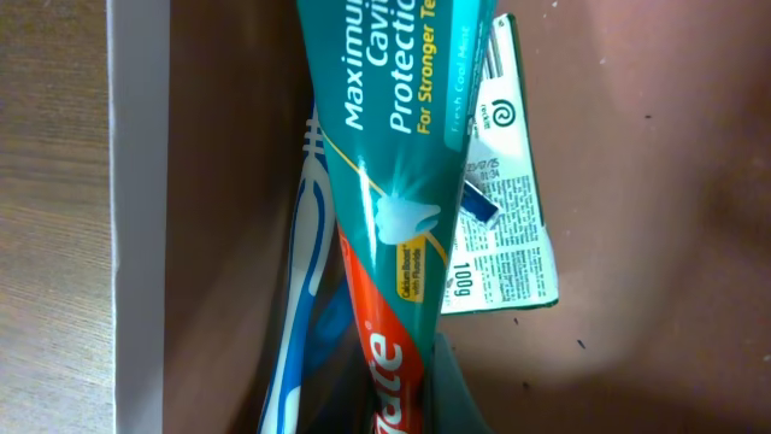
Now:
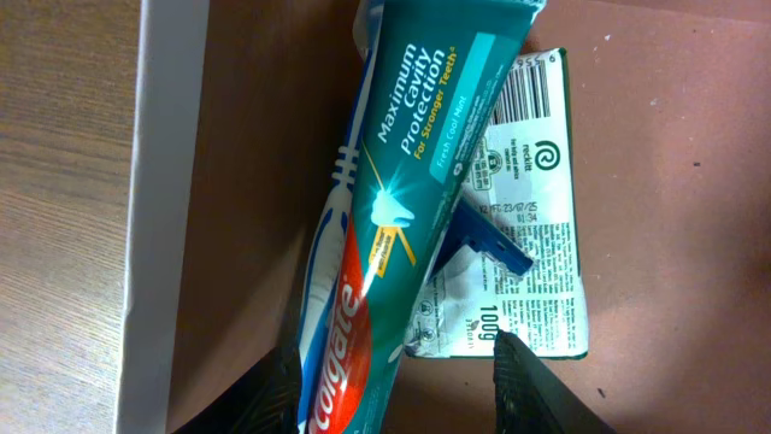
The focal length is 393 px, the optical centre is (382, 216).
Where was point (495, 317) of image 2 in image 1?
[468, 273]
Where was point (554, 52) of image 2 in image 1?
[503, 17]
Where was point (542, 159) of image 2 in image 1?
[499, 117]
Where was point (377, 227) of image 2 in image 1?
moved
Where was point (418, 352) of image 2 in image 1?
hidden
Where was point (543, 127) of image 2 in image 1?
[498, 86]
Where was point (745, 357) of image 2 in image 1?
[709, 296]
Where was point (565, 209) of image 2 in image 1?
[524, 162]
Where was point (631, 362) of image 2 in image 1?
[607, 311]
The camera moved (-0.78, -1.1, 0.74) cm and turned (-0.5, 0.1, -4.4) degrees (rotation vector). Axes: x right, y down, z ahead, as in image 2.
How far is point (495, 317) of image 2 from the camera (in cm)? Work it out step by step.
Match in image 1: (468, 273)
Lens distortion: small
Without the rotation = (468, 273) rotated by (0.5, -0.1, 4.4) degrees = (463, 276)
Parallax in y = 276 - 317 = -41 px
Pixels from centre = 276 - 216 = 60 px
Depth = (focal length × move down - pixels from centre × move ahead) / parallax = (393 × (-1.1) - 60 × 0.74) / (-41) = (-432.3 - 44.4) / (-41) = -476.7 / (-41) = 11.6 cm
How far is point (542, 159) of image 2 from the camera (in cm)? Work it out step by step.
Match in image 1: (499, 117)
Lens distortion: small
Without the rotation = (499, 117) rotated by (0.5, -0.1, 4.4) degrees = (506, 123)
Parallax in x = 506 - 542 = -36 px
Pixels from centre = 506 - 382 = 124 px
Depth = (focal length × move right - pixels from centre × move ahead) / parallax = (393 × (-0.78) - 124 × 0.74) / (-36) = (-306.54 - 91.76) / (-36) = -398.3 / (-36) = 11.1 cm
